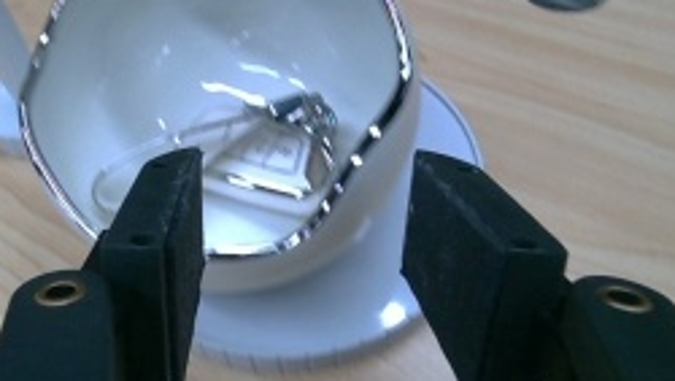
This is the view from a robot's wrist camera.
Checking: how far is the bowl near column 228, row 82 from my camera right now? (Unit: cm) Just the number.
24.1

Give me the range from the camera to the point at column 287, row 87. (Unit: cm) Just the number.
24.2

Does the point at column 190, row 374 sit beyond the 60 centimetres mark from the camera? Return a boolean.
False

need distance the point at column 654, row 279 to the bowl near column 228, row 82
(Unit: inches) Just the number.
7.3

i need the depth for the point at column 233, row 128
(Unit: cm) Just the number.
23.3

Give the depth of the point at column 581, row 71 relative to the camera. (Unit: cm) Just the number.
30.9

